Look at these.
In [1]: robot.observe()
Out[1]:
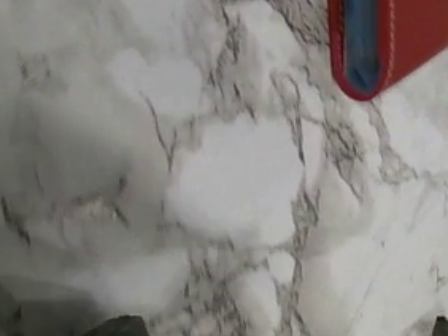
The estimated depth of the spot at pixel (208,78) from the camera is 6 inches.
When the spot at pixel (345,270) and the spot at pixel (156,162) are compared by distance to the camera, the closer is the spot at pixel (156,162).
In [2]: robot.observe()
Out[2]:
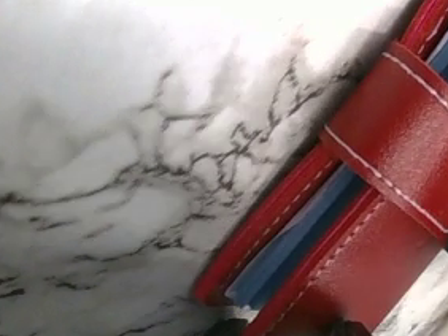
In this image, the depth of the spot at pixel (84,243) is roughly 4 inches.
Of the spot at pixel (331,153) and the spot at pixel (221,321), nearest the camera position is the spot at pixel (331,153).
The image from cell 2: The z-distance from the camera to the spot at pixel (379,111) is 4 inches.
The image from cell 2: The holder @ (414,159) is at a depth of 4 inches.
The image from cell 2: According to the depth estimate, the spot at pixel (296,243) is 5 inches from the camera.
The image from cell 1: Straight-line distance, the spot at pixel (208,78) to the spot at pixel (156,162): 1 inch.
